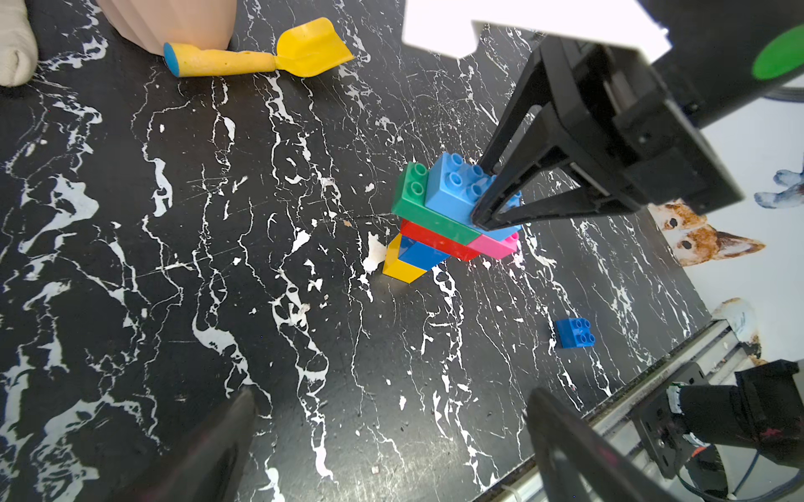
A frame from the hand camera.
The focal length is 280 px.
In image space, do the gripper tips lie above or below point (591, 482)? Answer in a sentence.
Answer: The gripper tips appear above point (591, 482) in the image.
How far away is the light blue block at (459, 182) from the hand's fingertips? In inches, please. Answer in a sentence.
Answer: Measured at the fingertips, my distance to the light blue block at (459, 182) is 4.9 inches.
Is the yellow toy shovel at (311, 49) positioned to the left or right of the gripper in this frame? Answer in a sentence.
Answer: To center on the yellow toy shovel at (311, 49), the arm must translate left.
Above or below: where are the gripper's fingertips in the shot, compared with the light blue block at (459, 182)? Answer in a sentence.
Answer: In the shot, the gripper's fingertips are below the light blue block at (459, 182).
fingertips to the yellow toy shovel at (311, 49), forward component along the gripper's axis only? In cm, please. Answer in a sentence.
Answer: The yellow toy shovel at (311, 49) lies ahead of the gripper tips, along the gripper axis, by 35.0 centimeters.
